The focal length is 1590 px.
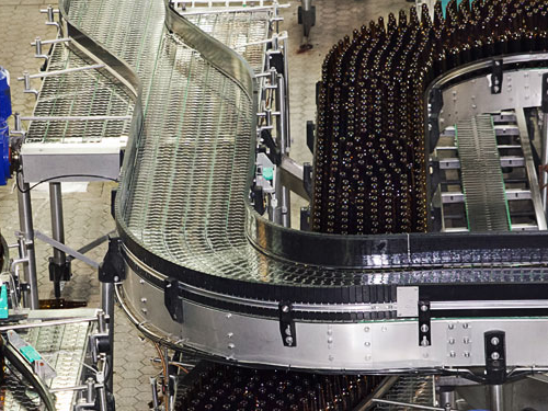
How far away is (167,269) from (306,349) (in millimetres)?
1025

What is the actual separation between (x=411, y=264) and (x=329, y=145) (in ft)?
5.80

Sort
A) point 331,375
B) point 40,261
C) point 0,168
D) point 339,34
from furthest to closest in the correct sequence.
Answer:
point 339,34, point 40,261, point 0,168, point 331,375

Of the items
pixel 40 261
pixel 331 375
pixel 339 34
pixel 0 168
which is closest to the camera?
pixel 331 375

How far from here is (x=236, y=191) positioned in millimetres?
11312

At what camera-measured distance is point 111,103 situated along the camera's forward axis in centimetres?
1286

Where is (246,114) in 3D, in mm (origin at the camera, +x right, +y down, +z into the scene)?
(-220, -717, 12502)

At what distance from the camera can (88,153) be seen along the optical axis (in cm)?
1187

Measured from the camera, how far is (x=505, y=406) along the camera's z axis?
12048 millimetres

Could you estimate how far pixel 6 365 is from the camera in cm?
923

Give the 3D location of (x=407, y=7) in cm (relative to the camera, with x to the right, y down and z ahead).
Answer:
(160, -239, 1917)

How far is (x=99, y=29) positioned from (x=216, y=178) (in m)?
3.28

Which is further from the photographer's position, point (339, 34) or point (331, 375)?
point (339, 34)

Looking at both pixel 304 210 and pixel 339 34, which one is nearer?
pixel 304 210

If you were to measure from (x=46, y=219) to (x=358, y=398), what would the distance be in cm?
579

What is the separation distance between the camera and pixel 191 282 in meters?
9.82

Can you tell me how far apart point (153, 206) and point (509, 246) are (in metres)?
2.57

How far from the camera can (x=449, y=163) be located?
15.5m

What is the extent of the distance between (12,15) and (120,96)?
6753 millimetres

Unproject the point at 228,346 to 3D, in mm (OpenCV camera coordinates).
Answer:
(-282, 876, 9829)

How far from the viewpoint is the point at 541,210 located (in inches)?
586

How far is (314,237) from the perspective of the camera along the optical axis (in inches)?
392

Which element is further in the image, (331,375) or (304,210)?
(304,210)
